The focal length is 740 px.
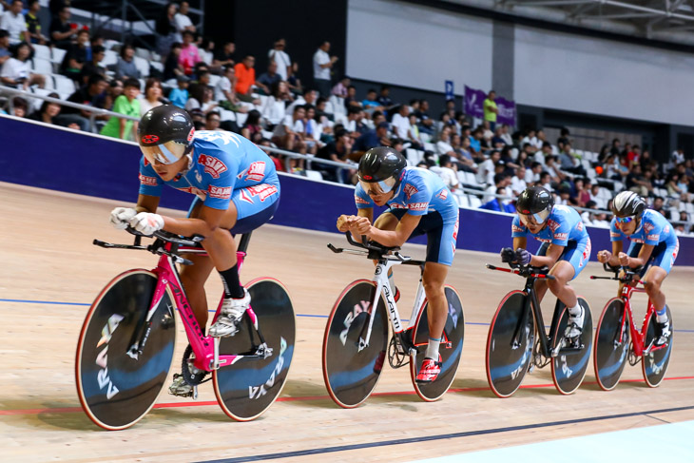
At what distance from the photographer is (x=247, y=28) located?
12.1m

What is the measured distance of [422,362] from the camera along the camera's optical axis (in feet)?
12.6

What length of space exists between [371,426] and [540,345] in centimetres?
167

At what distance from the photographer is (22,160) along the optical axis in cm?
693

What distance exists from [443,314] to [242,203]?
1.45 meters

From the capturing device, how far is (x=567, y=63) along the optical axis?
18.7 m

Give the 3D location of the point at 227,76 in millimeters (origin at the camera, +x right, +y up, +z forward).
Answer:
(-1487, 1931, 9211)

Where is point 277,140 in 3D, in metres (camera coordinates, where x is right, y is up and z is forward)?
(-0.85, 1.11, 8.98)

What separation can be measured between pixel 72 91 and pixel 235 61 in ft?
14.6

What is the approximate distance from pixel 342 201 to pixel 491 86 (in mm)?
9295

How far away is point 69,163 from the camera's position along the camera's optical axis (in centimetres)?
722

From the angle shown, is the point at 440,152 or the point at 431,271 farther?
the point at 440,152

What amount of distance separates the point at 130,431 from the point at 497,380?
2308 millimetres

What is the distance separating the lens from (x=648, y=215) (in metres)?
5.19

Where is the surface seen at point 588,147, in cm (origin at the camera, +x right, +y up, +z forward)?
(648, 224, 1978)

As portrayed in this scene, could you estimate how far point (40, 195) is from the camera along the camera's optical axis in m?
6.86

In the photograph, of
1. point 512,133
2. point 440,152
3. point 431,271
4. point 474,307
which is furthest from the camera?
point 512,133

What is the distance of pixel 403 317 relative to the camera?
6.16m

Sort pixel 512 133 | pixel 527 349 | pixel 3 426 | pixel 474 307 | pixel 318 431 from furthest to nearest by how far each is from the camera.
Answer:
pixel 512 133 → pixel 474 307 → pixel 527 349 → pixel 318 431 → pixel 3 426

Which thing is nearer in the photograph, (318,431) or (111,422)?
(111,422)

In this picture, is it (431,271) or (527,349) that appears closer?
(431,271)

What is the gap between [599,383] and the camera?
502cm

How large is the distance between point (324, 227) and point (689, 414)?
5.44m
